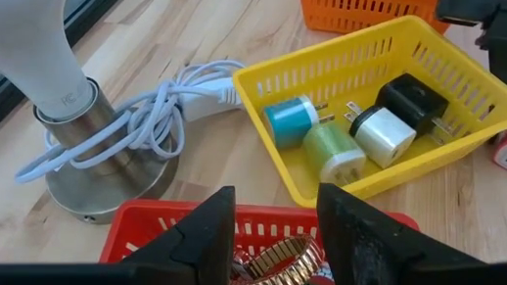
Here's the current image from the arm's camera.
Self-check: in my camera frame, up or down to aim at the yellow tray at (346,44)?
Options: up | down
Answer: up
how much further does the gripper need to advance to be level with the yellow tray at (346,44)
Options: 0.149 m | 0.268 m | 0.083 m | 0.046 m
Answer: 0.149 m
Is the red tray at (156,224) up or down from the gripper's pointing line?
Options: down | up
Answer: down
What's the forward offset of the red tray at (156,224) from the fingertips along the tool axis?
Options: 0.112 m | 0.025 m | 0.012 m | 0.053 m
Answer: 0.053 m
